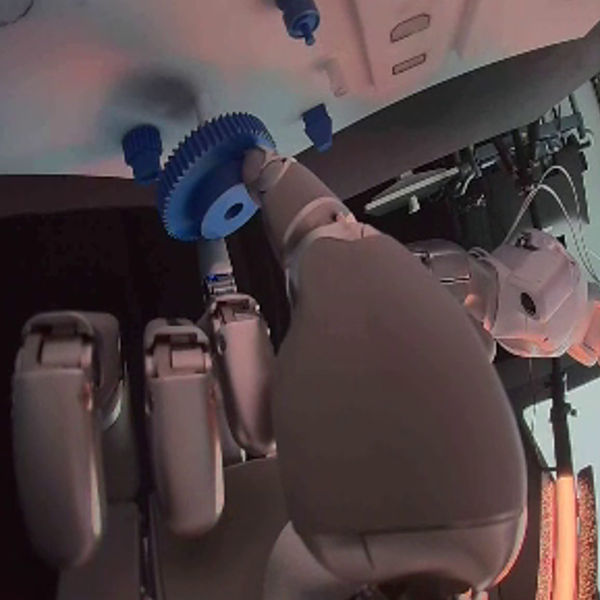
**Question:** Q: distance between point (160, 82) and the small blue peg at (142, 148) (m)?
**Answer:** 0.035 meters

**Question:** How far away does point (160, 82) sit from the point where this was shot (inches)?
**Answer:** 4.1 inches

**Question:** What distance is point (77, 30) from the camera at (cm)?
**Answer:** 5.8 centimeters

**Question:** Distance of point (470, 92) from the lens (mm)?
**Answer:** 245 millimeters

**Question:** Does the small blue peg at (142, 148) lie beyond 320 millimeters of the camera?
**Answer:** No

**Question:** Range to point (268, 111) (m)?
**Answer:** 0.171 meters

